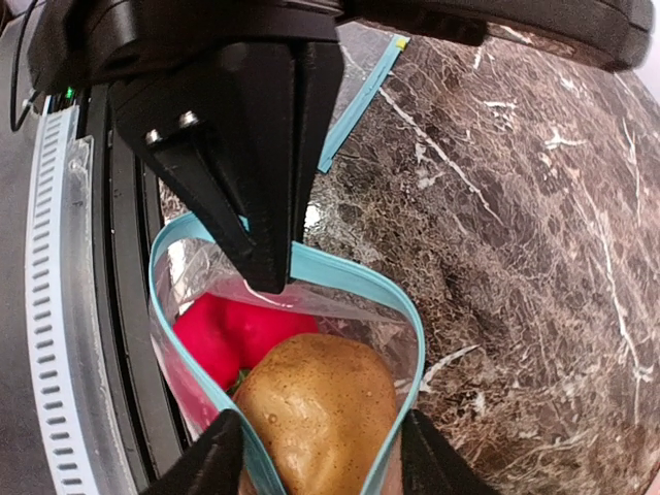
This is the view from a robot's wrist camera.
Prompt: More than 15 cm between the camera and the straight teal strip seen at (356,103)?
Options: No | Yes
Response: Yes

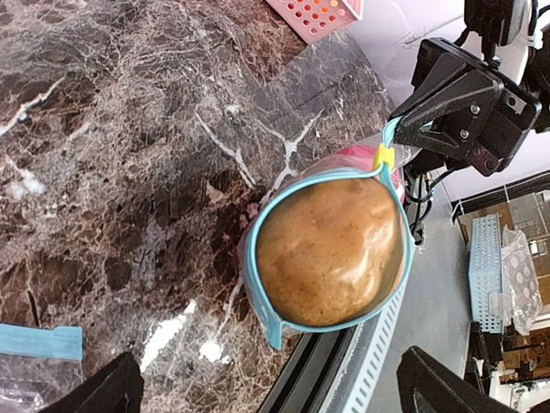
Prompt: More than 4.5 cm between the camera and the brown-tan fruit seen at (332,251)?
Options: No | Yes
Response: Yes

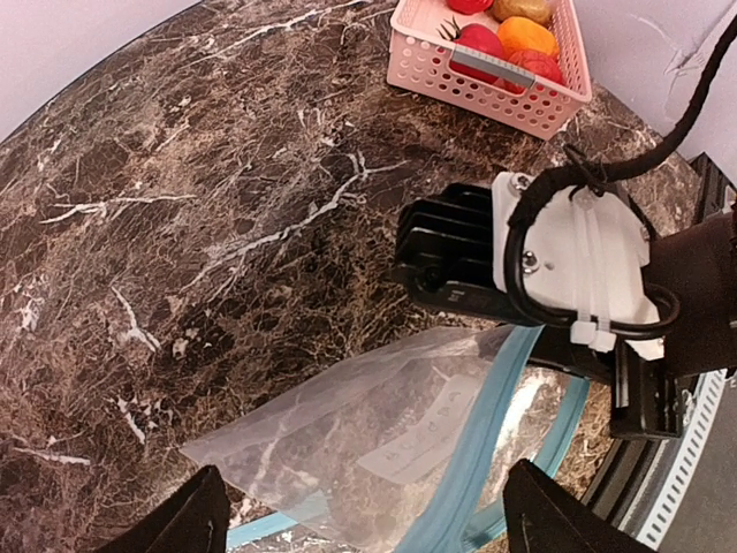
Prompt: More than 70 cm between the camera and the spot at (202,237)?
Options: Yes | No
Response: No

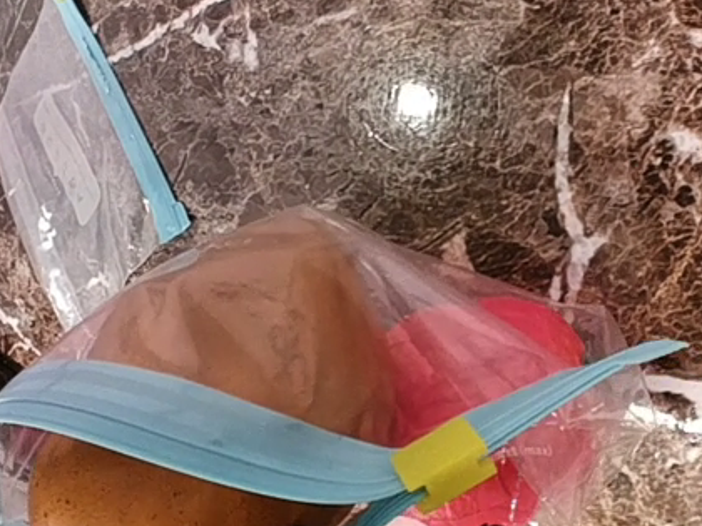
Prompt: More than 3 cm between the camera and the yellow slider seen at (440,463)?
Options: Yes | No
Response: Yes

